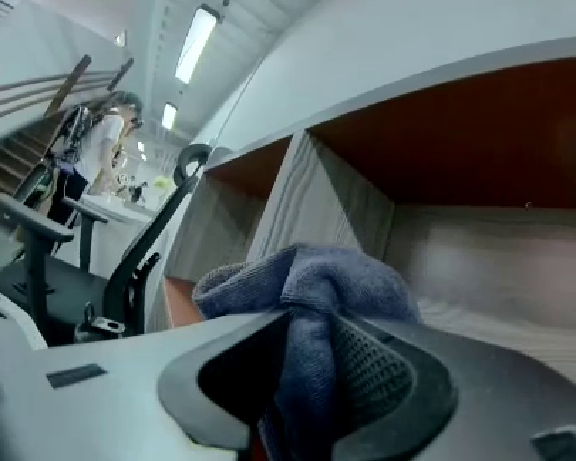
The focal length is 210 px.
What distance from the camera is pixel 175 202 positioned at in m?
0.60

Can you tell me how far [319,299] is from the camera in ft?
0.33

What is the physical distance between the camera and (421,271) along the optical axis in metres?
0.17

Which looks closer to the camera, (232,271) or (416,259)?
(232,271)

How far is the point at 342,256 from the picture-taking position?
0.358 feet

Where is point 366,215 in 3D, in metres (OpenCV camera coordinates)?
(0.067, -0.012, 0.177)

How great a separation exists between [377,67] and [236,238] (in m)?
0.42

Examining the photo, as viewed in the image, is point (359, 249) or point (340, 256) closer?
point (340, 256)

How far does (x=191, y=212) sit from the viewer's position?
1.266ft

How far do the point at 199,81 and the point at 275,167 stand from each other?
2.93 metres

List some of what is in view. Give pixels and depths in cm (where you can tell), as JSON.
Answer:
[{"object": "compartment floor", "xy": [568, 302]}, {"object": "cloth", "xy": [309, 316], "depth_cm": 10.0}]

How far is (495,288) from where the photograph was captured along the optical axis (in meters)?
0.12

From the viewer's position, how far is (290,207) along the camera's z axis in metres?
0.13

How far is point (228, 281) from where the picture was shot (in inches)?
4.54

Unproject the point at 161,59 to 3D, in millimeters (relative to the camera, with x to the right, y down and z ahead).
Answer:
(-1578, -1967, 1918)

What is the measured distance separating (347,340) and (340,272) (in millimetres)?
32

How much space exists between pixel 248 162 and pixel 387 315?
20.9 cm

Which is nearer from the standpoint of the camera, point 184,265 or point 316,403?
point 316,403
